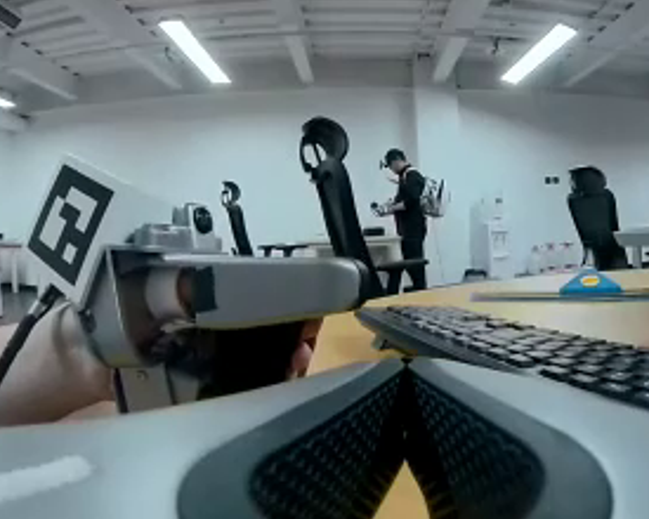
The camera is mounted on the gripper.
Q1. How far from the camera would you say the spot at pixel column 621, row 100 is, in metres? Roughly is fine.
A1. Roughly 2.88 metres.

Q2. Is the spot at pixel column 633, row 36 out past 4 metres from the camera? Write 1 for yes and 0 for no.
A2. 0

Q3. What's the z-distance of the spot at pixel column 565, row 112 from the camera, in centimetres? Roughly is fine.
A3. Approximately 305 centimetres.

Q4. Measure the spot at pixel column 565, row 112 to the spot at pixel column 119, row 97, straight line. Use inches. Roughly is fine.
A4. Roughly 202 inches.

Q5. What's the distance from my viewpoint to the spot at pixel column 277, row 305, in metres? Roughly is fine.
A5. The camera is 0.15 metres from the spot at pixel column 277, row 305.

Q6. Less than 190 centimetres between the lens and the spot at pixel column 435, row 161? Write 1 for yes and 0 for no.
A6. 0

